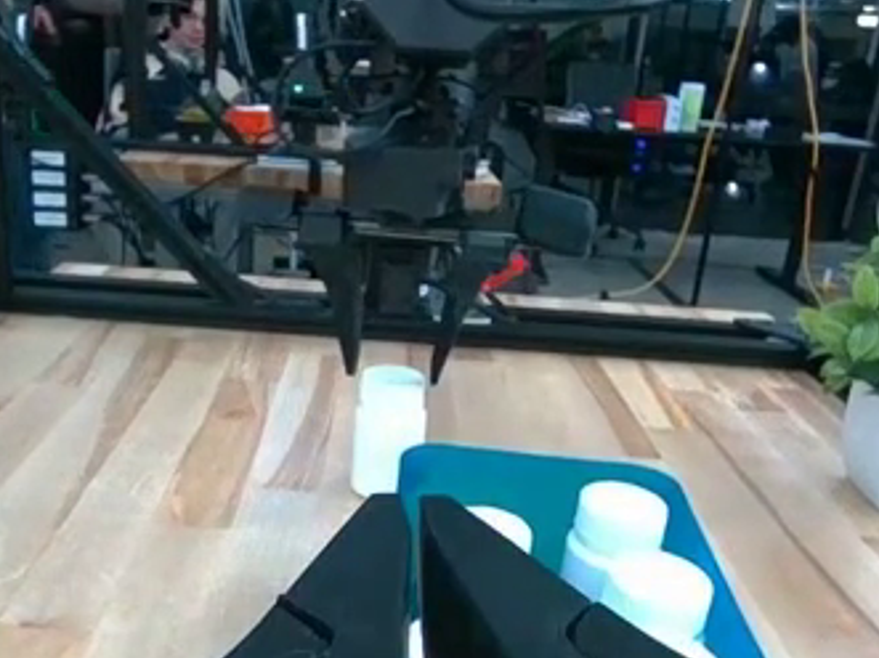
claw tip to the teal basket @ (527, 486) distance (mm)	302
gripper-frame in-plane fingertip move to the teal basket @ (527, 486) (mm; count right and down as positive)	[70, 125]
